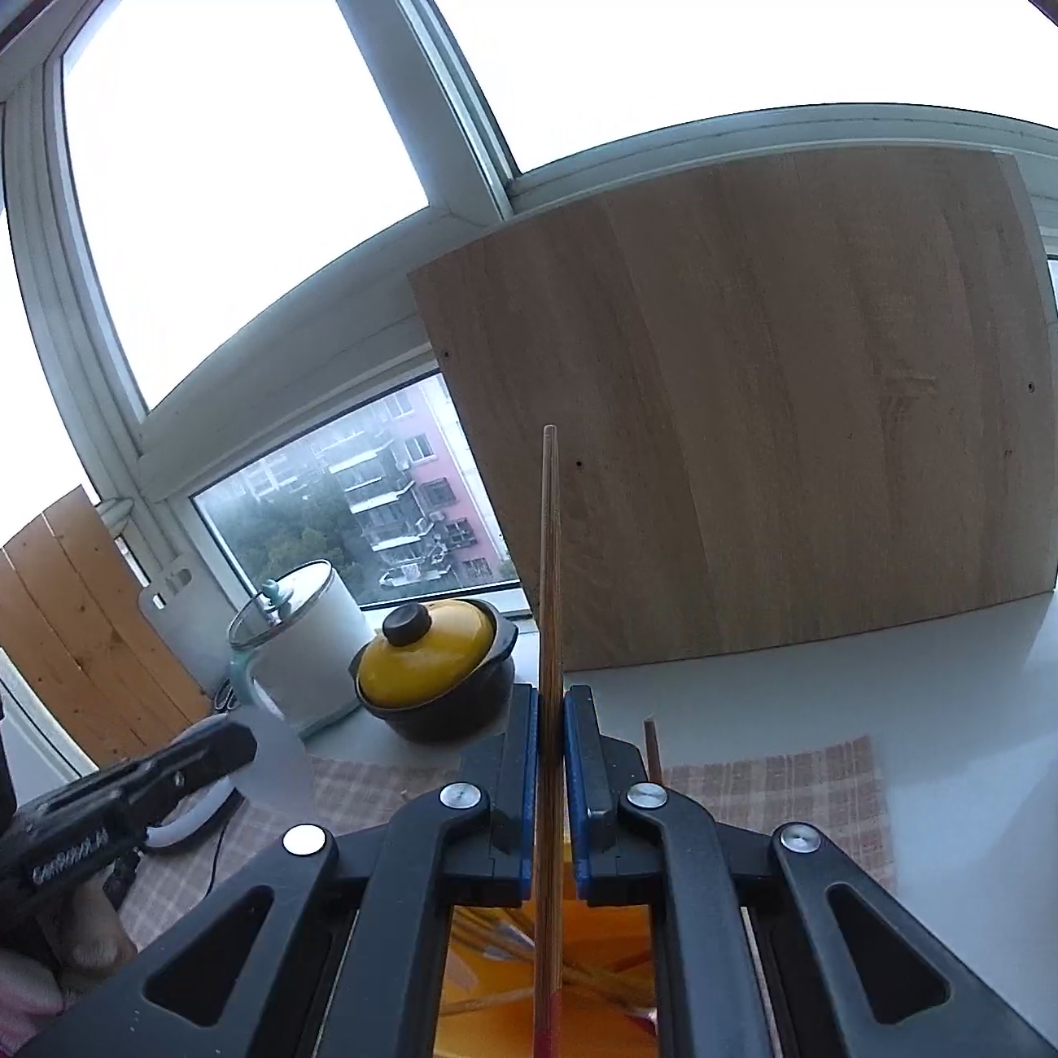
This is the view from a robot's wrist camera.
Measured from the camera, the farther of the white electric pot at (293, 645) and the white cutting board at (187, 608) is the white cutting board.
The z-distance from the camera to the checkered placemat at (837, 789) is 28.6 cm.
